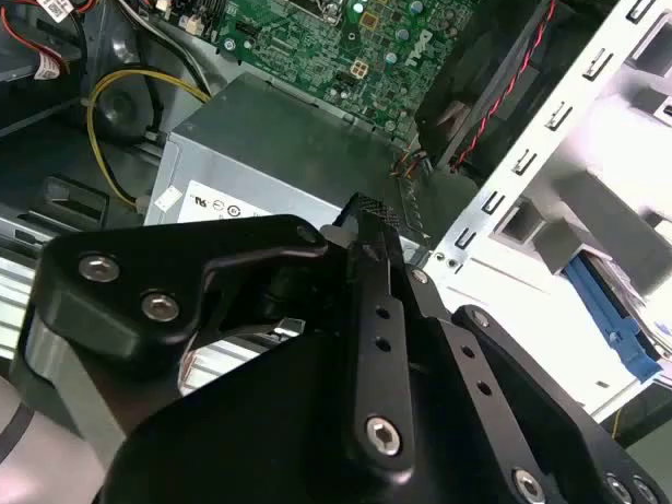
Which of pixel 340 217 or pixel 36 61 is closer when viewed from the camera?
pixel 340 217

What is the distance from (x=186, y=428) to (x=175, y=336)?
0.58 inches

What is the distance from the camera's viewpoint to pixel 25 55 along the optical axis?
0.261 m

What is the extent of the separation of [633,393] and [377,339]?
55.9 cm

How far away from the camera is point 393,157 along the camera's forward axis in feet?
1.055

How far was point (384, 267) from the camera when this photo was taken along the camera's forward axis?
0.389 feet

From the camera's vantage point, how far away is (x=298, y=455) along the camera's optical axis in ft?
0.216

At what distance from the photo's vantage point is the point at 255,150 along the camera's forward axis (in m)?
0.227

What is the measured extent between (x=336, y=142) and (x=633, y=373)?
24.3 centimetres

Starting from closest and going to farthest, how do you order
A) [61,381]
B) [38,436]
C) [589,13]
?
[61,381], [589,13], [38,436]

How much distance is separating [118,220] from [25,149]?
78 mm

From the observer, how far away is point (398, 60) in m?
0.309

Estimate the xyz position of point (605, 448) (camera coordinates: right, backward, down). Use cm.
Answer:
(5.6, -8.9, 4.1)

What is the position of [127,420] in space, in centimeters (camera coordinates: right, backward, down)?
(-3.1, -6.4, 2.5)

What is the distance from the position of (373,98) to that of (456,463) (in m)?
0.292

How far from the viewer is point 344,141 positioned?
30.6 cm

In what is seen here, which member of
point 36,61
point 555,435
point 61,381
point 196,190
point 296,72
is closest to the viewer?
point 61,381

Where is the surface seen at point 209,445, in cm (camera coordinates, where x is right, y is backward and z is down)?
(-1.8, -6.1, 2.7)

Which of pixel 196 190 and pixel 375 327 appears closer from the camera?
pixel 375 327

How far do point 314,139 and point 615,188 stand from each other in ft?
0.875

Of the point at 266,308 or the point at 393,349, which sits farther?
the point at 266,308

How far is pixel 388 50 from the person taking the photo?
30.5 centimetres

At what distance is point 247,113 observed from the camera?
0.866 ft
